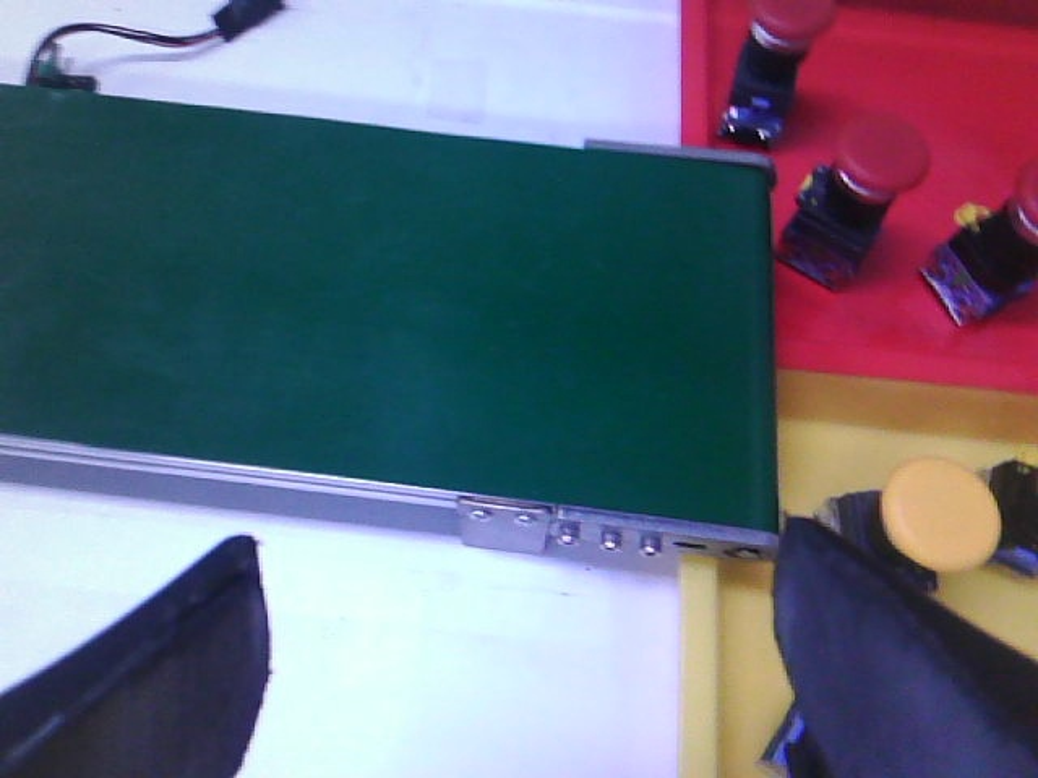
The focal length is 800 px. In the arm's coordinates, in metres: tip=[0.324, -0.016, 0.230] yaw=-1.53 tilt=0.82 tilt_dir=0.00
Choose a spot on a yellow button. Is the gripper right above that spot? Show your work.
Yellow button: pixel (943, 519)
Going straight down, the gripper lands at: (513, 704)
Gap right in the picture ≈ 0.141 m
Gap up in the picture ≈ 0.050 m
Picture right, in the arm's axes = (cos(yaw), sin(yaw)) = (cos(-1.53), sin(-1.53)) = (0.041, -0.999)
Picture up, in the arm's axes = (-sin(yaw), cos(yaw)) = (0.999, 0.041)
Move = gap right × picture right + gap up × picture up = 0.141 × (0.041, -0.999) + 0.050 × (0.999, 0.041) = (0.056, -0.139) m
Target = tip + move = (0.324, -0.016) + (0.056, -0.139) = (0.380, -0.155) m
Distance to move = √(0.056² + (-0.139)²) = 0.150 m
Lined up (within 0.02 m)? 0.150 ≥ 0.02, so no
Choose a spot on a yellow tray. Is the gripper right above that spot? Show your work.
Yellow tray: pixel (849, 430)
Going straight down, the gripper lands at: (513, 704)
Gap right in the picture ≈ 0.150 m
Gap up in the picture ≈ 0.110 m
Picture right, in the arm's axes = (cos(yaw), sin(yaw)) = (cos(-1.53), sin(-1.53)) = (0.041, -0.999)
Picture up, in the arm's axes = (-sin(yaw), cos(yaw)) = (0.999, 0.041)
Move = gap right × picture right + gap up × picture up = 0.150 × (0.041, -0.999) + 0.110 × (0.999, 0.041) = (0.116, -0.145) m
Target = tip + move = (0.324, -0.016) + (0.116, -0.145) = (0.440, -0.161) m
Distance to move = √(0.116² + (-0.145)²) = 0.186 m
Lined up (within 0.02 m)? 0.186 ≥ 0.02, so no
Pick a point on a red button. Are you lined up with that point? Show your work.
Red button: pixel (881, 153)
Going straight down, the gripper lands at: (513, 704)
Gap right in the picture ≈ 0.149 m
Gap up in the picture ≈ 0.198 m
Picture right, in the arm's axes = (cos(yaw), sin(yaw)) = (cos(-1.53), sin(-1.53)) = (0.041, -0.999)
Picture up, in the arm's axes = (-sin(yaw), cos(yaw)) = (0.999, 0.041)
Move = gap right × picture right + gap up × picture up = 0.149 × (0.041, -0.999) + 0.198 × (0.999, 0.041) = (0.204, -0.141) m
Target = tip + move = (0.324, -0.016) + (0.204, -0.141) = (0.528, -0.157) m
Distance to move = √(0.204² + (-0.141)²) = 0.248 m
Lined up (within 0.02 m)? 0.248 ≥ 0.02, so no
